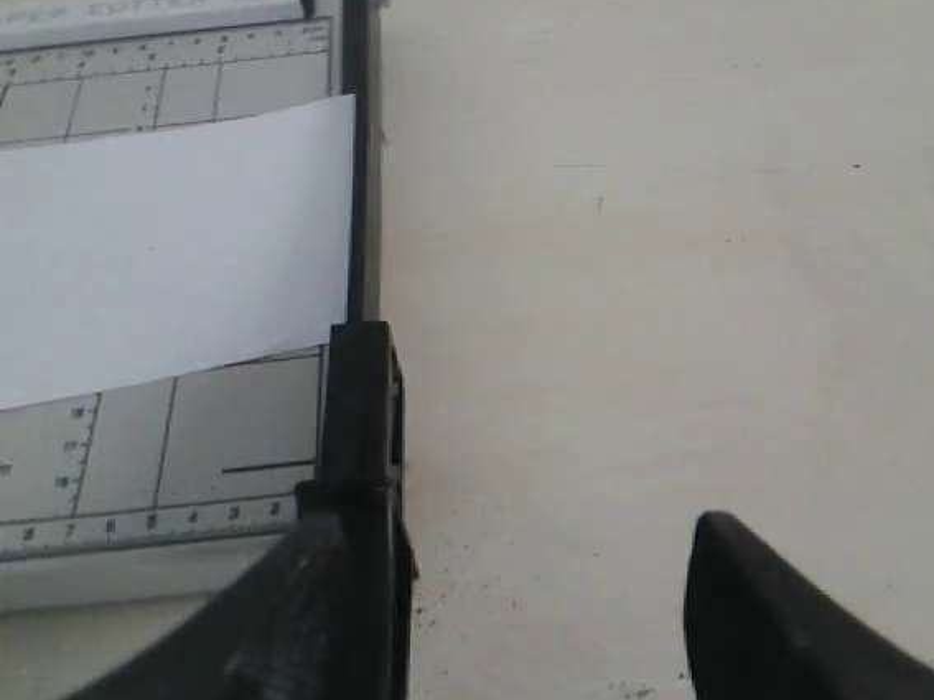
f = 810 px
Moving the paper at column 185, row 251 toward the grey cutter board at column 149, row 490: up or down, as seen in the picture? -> down
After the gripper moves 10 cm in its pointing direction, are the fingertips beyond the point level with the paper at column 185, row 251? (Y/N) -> N
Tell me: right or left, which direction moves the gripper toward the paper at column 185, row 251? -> left
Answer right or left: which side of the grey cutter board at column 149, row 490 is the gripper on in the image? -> right
